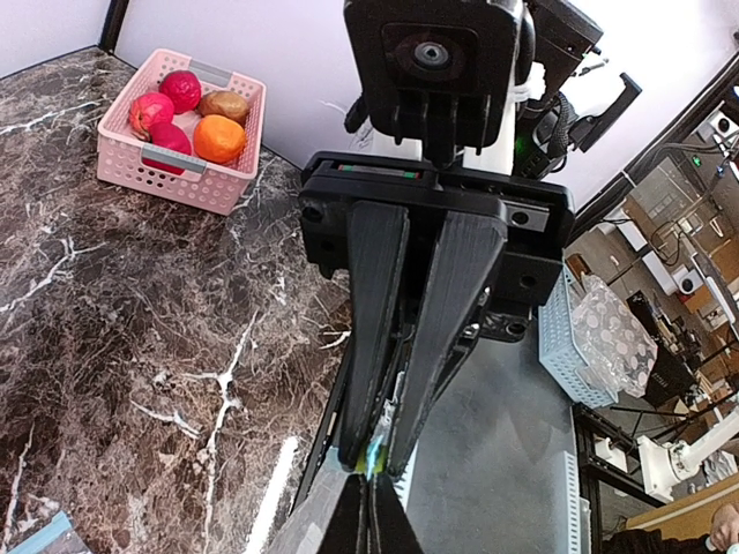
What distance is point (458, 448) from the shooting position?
0.483 meters

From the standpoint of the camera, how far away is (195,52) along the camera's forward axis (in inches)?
25.33

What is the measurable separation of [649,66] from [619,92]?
298mm

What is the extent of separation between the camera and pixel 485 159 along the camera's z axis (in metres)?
0.134

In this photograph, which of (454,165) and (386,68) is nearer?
(386,68)

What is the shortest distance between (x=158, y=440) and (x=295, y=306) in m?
0.237

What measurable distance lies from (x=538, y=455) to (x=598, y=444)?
0.216 meters

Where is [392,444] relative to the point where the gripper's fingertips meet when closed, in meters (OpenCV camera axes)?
(0.006, -0.010, 0.007)

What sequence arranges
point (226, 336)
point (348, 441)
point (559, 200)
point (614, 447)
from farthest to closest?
1. point (614, 447)
2. point (226, 336)
3. point (559, 200)
4. point (348, 441)

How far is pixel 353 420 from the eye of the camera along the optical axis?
0.102m

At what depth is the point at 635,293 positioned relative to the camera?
3.242m

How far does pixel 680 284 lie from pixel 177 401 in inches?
32.41

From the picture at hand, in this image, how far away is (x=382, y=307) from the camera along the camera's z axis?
0.114 meters

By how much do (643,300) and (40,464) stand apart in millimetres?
4020

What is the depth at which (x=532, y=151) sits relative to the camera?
0.702 feet

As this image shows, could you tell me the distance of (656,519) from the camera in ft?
4.399

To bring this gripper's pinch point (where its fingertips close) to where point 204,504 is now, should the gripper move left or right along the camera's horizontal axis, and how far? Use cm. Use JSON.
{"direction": "left", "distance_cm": 13.8}

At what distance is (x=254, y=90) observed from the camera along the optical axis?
2.063 feet

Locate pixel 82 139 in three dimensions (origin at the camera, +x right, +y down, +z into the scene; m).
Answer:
(-0.393, -0.198, 0.443)

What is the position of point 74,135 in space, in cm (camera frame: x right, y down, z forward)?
(-40.6, -20.4, 43.8)

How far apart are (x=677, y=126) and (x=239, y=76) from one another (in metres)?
0.778

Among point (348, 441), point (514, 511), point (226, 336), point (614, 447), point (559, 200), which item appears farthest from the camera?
point (614, 447)

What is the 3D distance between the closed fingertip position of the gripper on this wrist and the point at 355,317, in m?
0.048

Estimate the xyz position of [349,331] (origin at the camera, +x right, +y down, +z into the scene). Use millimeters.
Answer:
(-13, 69, 511)

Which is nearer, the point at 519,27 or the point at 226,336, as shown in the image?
the point at 519,27

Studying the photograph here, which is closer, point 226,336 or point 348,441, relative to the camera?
point 348,441

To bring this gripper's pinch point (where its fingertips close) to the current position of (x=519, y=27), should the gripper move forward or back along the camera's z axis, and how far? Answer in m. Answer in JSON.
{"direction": "back", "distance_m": 0.030}
